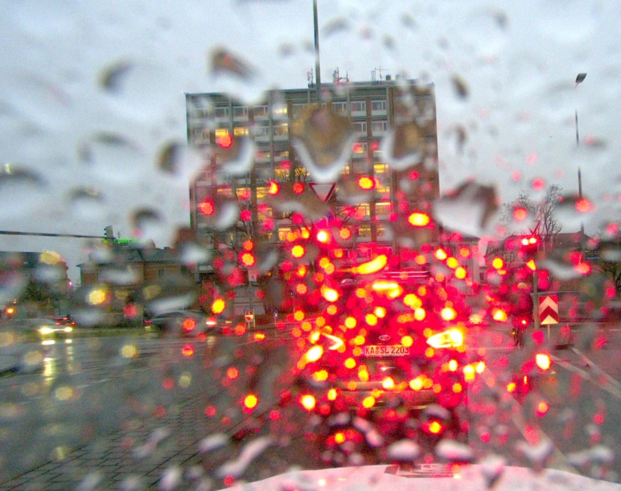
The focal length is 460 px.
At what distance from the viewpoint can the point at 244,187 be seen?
12986 millimetres

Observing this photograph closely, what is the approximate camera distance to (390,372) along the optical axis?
4.58 m

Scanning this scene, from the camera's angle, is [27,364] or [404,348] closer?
[404,348]

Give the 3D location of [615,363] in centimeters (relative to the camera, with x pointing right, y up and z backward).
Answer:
(776, -291, -1006)

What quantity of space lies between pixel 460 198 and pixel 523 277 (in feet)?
14.7

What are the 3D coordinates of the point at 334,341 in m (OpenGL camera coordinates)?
(0.29, -1.01, -4.87)

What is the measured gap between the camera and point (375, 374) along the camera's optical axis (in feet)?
15.3

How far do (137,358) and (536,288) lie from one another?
56.2 m

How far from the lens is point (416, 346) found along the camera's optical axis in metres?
4.68

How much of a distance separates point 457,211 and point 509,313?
4745 mm

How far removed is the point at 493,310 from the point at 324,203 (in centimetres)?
556

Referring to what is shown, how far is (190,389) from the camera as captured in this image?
26.3 feet

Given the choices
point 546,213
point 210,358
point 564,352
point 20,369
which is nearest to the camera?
point 564,352

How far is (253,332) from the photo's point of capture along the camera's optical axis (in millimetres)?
30207

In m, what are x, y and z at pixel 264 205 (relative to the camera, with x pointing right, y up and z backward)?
(-1.08, 1.03, -13.14)

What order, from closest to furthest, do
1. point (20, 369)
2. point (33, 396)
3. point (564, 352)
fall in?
point (33, 396) → point (564, 352) → point (20, 369)

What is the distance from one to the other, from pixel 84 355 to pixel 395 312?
6034cm

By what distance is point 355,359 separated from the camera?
4.72 m

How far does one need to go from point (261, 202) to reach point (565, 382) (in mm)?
9448

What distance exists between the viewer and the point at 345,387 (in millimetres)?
4714

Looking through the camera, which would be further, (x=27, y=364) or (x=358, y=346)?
(x=27, y=364)

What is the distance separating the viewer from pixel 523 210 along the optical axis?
47.4 ft

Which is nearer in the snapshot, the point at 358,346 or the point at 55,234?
the point at 358,346
